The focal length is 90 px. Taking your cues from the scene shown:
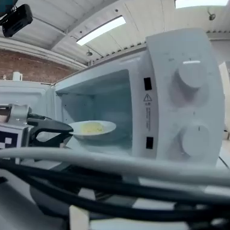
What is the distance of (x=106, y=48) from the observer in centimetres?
236.8

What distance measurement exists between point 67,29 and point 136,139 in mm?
2375

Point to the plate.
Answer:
(94,129)

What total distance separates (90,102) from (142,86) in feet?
1.099

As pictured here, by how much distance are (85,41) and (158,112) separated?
2.160 metres

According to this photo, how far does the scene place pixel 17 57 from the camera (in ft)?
3.382

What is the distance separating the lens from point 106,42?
2081 millimetres

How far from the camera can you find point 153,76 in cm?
12.5

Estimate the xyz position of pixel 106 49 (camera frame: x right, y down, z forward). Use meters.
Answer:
(-0.144, -2.015, 2.427)

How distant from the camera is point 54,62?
1.968 metres

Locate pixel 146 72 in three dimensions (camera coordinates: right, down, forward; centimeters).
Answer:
(4.9, -6.2, 13.0)

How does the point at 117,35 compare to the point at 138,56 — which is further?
the point at 117,35

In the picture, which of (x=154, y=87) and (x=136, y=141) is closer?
(x=154, y=87)

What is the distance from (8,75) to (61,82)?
2.246 m

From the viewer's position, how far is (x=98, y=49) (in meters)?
2.312

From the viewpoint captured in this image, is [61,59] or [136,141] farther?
[61,59]

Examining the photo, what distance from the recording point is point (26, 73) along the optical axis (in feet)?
4.272

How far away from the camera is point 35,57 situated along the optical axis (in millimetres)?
1427
